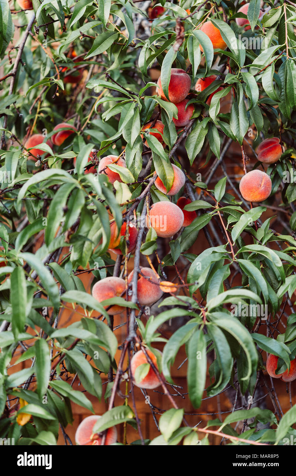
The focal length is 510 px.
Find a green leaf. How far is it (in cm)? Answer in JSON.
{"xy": [170, 422], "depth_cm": 77.9}
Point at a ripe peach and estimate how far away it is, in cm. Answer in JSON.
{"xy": [89, 435], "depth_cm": 83.7}
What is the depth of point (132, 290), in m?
0.884
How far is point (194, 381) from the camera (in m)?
0.775
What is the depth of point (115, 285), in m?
0.910
